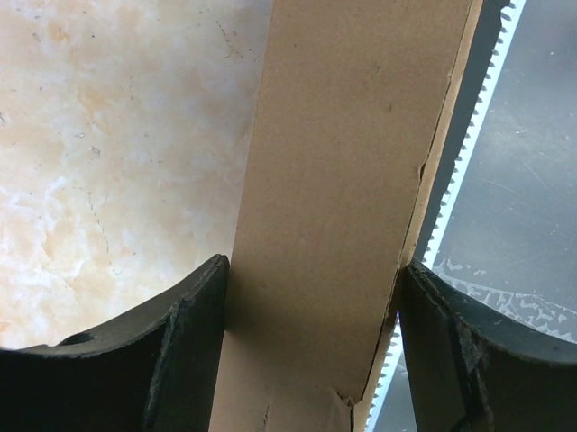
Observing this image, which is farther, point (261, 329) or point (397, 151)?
point (261, 329)

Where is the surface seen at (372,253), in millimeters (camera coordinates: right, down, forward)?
(23, 10, 104)

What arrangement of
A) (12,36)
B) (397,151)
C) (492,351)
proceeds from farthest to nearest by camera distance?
(12,36), (397,151), (492,351)

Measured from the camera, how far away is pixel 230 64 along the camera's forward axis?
0.307 meters

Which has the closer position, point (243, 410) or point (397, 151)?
point (397, 151)

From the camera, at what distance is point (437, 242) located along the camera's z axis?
0.354 meters

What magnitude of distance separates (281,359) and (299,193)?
51mm

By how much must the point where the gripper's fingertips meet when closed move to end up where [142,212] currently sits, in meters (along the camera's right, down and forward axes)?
(-0.124, -0.022, 0.165)

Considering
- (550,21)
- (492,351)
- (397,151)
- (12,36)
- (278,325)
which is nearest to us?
(492,351)

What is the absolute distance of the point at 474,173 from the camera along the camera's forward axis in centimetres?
35.0

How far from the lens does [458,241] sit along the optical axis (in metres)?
0.358

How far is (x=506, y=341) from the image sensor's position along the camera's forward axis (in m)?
0.069

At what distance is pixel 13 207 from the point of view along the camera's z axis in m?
0.298

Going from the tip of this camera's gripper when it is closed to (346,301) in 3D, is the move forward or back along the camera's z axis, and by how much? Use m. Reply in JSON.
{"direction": "back", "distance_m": 0.040}

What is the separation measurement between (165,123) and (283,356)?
238mm

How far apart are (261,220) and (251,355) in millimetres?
44

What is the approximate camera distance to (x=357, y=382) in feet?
0.355

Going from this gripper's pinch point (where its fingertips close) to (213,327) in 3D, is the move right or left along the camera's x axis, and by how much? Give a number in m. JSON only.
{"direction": "left", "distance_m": 0.033}

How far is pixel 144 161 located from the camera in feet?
1.010

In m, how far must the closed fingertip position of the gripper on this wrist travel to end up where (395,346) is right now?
0.258

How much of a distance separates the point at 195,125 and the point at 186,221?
0.253ft

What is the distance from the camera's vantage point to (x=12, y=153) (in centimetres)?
29.2

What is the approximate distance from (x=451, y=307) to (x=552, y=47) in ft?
1.217

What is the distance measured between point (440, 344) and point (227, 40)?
28.1 cm

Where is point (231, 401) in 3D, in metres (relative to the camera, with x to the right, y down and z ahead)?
(-0.019, 0.063, 0.133)

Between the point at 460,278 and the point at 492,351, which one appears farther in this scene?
the point at 460,278

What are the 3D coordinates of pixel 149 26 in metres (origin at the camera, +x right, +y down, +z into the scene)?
(-0.103, -0.140, 0.293)
